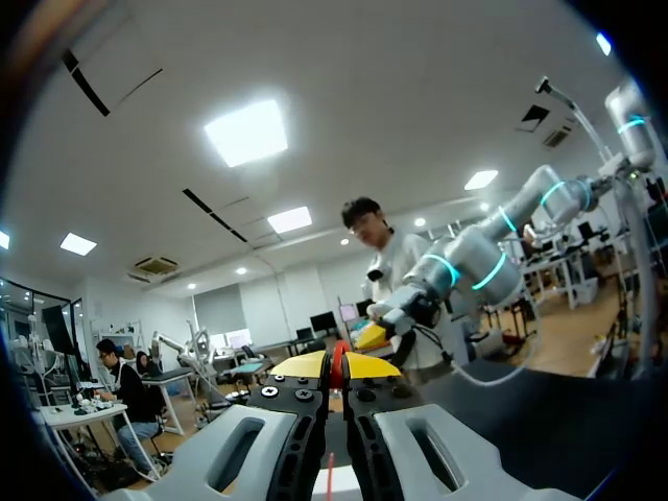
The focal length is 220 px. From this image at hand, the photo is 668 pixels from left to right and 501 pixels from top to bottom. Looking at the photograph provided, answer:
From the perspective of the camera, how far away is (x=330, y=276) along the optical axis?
5.18 meters

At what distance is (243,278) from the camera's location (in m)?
4.92

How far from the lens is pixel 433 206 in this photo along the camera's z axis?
13.907 ft

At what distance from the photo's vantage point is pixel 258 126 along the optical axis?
56.02 inches

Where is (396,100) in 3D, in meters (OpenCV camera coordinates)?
(0.519, -1.435, 1.595)

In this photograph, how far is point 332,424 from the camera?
0.56 meters

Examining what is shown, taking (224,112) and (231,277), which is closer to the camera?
(224,112)

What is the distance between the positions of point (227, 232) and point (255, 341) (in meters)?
2.94

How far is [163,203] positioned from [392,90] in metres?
2.53

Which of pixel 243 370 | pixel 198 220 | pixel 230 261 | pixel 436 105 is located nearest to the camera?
pixel 436 105

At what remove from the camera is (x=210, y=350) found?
255.7 cm

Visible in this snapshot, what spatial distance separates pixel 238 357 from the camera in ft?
14.63

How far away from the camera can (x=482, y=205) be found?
486.5 cm

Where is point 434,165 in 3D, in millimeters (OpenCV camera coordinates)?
(1417, -1373, 2859)

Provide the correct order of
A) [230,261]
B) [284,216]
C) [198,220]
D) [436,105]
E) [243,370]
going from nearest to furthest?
[436,105]
[243,370]
[198,220]
[284,216]
[230,261]

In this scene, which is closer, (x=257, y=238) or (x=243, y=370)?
(x=243, y=370)

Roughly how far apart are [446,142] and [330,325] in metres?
3.95

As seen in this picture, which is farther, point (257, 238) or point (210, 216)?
point (257, 238)

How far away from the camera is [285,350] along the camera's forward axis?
183.97 inches

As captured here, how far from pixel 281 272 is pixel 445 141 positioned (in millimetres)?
4294

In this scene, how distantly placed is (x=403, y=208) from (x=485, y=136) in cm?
218.4

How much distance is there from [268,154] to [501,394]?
2.28 meters

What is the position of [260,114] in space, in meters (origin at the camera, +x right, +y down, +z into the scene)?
(-0.584, -1.068, 1.315)
